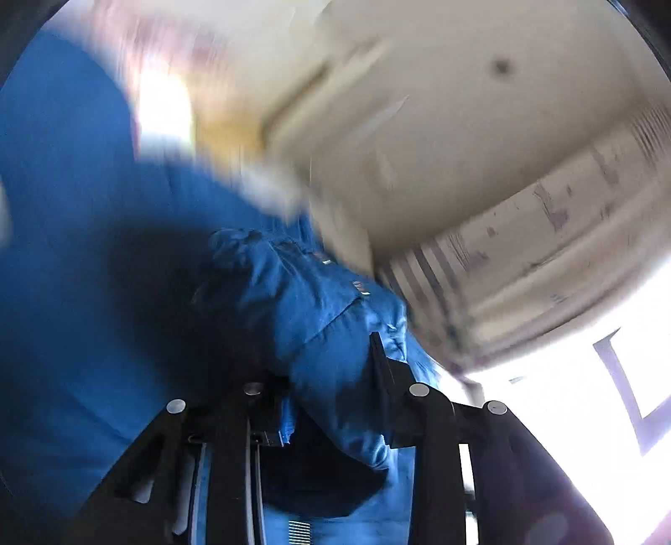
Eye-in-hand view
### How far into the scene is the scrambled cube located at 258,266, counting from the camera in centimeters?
Not in this picture.

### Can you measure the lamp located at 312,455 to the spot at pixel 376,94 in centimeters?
Lamp not found.

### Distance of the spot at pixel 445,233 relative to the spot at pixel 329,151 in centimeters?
Around 53.1cm.

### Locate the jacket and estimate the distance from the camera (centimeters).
327,318, 11.0cm

